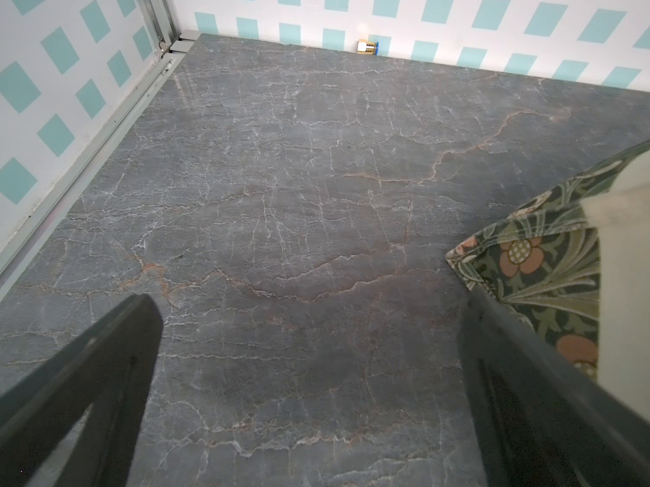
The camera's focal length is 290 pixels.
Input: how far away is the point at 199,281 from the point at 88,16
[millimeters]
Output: Approx. 309mm
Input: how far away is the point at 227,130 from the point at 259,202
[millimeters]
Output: Approx. 108mm
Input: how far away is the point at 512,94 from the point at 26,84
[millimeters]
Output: Approx. 525mm
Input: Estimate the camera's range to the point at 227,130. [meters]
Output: Approx. 0.318m
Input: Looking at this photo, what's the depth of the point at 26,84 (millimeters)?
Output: Approx. 246mm
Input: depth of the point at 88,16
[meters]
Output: Approx. 0.291m
